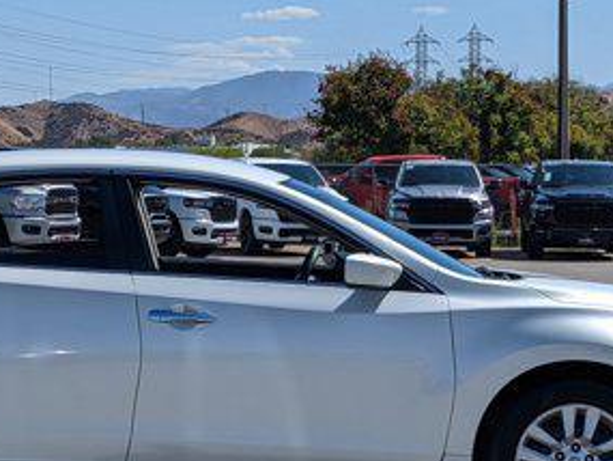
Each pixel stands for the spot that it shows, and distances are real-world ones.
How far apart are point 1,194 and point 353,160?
61307mm

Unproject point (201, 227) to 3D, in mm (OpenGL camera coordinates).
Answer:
(-463, 15, -7858)

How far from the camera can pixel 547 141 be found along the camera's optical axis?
7084 cm

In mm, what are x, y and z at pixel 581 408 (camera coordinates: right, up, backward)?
(1125, -728, -7403)

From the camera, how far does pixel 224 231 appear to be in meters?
7.93

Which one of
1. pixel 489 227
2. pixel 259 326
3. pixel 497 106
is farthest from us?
pixel 497 106

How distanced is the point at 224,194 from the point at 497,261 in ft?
80.4

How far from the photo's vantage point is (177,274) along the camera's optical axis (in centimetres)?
744

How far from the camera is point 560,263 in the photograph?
31.0 meters

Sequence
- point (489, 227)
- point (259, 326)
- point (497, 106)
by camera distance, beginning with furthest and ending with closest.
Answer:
1. point (497, 106)
2. point (489, 227)
3. point (259, 326)

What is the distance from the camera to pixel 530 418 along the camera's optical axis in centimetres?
735

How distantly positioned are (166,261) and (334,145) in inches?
2502

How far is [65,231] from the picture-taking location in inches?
300

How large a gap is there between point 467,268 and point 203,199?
4.09 ft

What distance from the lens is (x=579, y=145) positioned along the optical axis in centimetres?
7900

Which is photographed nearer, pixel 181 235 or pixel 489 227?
pixel 181 235

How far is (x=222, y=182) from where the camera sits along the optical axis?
7662mm

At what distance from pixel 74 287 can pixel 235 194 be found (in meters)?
0.86

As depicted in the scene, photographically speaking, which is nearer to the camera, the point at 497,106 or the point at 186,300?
the point at 186,300

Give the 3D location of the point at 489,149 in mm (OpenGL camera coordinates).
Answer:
(7067, 3115, -70343)

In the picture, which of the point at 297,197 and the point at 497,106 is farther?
the point at 497,106

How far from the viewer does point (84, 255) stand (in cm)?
752

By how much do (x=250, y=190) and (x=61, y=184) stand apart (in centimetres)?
81
